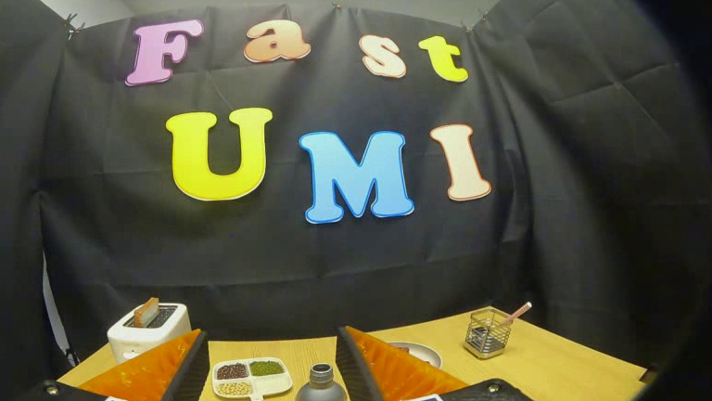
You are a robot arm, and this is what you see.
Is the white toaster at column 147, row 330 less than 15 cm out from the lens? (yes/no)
no
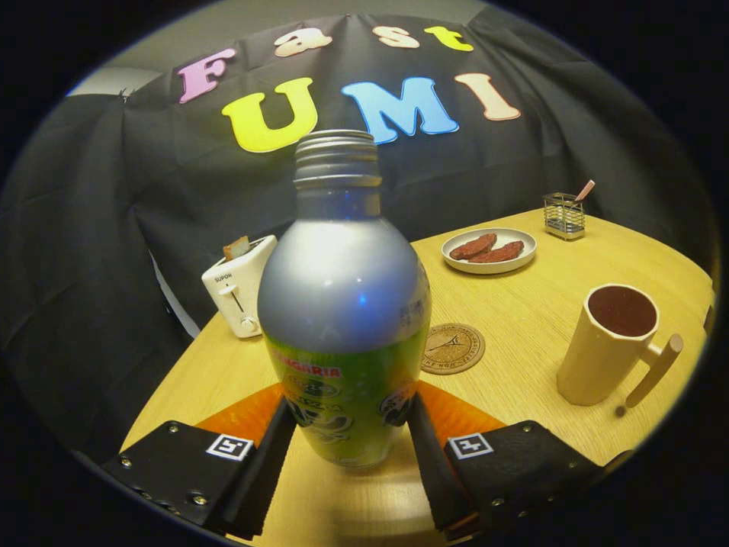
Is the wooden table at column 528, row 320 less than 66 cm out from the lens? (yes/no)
yes
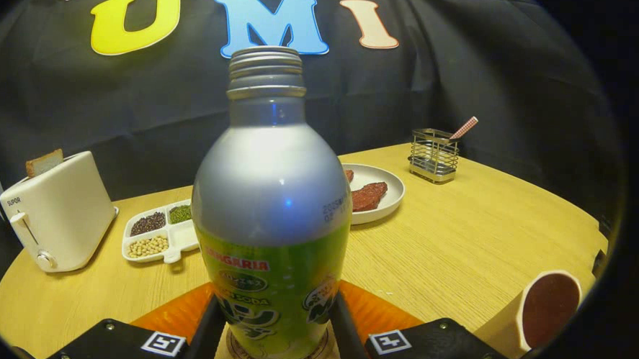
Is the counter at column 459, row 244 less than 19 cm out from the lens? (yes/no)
no
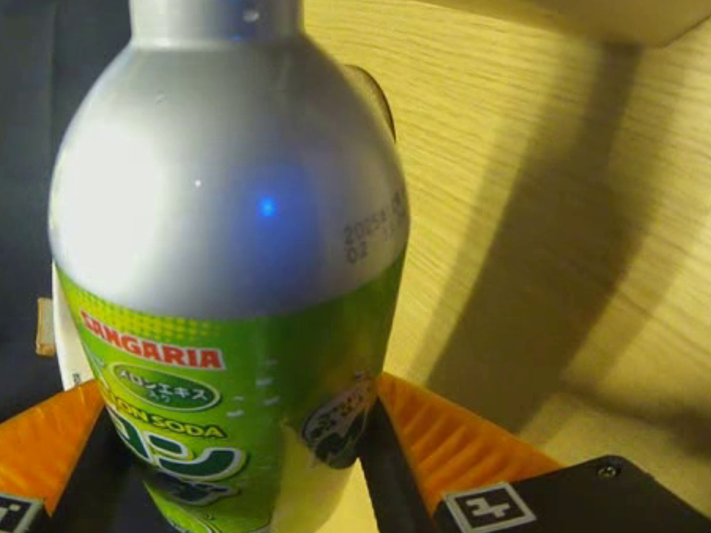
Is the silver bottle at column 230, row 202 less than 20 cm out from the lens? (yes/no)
yes
